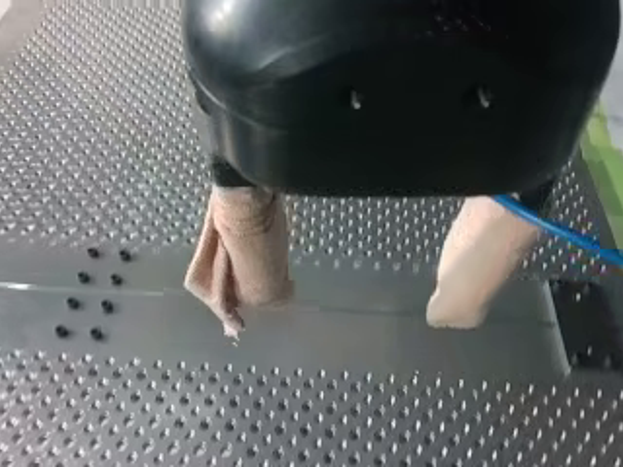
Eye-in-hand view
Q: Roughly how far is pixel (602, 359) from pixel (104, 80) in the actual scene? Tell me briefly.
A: Roughly 66.1 centimetres.
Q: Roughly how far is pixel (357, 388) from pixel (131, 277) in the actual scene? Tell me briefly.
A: Roughly 23.8 centimetres.
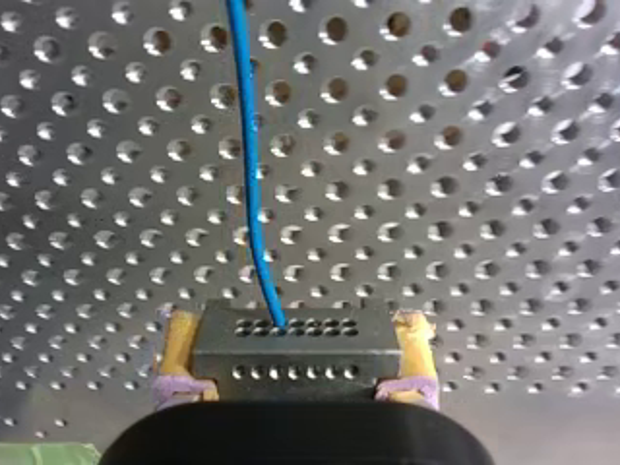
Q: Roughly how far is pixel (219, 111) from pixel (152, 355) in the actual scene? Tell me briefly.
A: Roughly 13.6 centimetres.
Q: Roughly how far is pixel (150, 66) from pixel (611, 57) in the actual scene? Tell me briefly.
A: Roughly 15.4 centimetres.
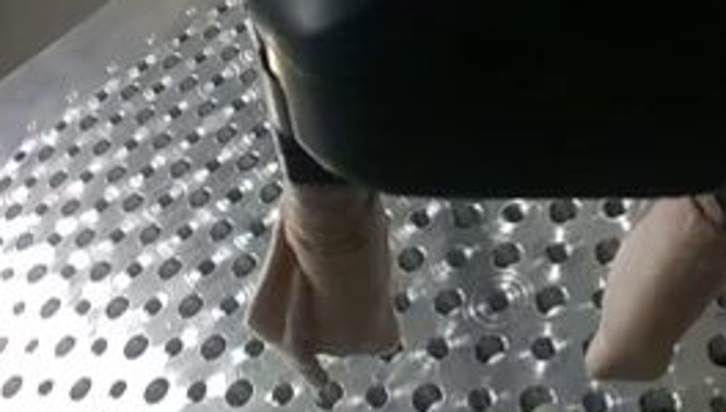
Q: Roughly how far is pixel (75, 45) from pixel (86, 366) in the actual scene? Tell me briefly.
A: Roughly 17.9 centimetres.
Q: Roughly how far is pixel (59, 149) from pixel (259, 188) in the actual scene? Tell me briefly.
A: Roughly 10.5 centimetres.
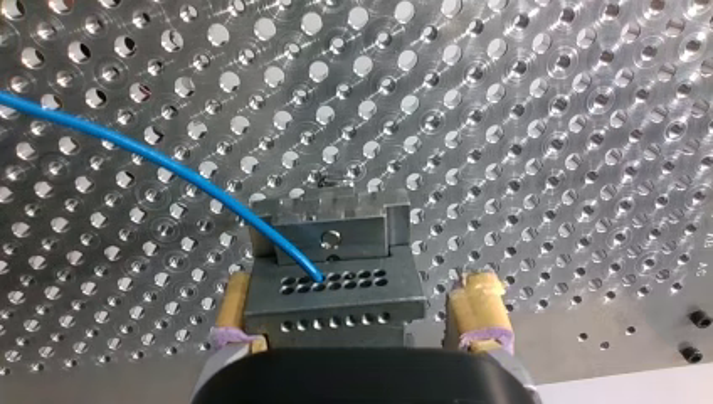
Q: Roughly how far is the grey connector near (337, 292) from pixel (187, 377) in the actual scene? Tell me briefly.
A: Roughly 22.5 centimetres.
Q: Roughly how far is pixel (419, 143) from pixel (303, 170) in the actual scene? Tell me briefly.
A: Roughly 5.8 centimetres.
